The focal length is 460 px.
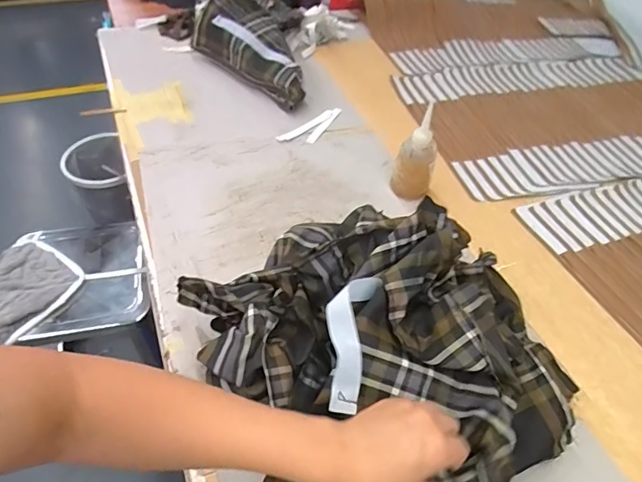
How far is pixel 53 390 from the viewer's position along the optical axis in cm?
29.8

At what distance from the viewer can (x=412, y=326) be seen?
1.477 ft

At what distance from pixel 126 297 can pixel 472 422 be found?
2.286ft

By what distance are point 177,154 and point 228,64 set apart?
0.971ft

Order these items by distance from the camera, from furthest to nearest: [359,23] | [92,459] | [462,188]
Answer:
[359,23]
[462,188]
[92,459]

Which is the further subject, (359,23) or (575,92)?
(359,23)

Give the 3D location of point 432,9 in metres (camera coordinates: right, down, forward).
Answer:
(0.290, -0.602, 1.192)

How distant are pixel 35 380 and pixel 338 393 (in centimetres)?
23.2

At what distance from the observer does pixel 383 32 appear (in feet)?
3.718

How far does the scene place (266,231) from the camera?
68.4 cm

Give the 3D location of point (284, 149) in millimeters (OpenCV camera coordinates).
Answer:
(-67, -166, 836)

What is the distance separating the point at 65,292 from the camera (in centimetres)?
88.1

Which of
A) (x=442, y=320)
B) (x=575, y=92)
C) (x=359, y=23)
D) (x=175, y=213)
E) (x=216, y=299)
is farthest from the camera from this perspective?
(x=359, y=23)

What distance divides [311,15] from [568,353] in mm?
926

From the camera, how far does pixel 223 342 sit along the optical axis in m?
0.481

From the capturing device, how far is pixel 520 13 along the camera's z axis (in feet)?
4.380

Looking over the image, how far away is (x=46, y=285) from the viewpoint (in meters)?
0.886

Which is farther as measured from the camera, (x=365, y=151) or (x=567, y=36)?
(x=567, y=36)

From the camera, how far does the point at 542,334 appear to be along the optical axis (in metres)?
0.607

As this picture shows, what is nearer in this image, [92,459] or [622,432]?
[92,459]

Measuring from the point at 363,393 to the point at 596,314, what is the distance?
0.409m

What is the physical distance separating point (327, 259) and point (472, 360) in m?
0.171

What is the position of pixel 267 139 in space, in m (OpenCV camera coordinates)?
(-0.100, -0.189, 0.849)
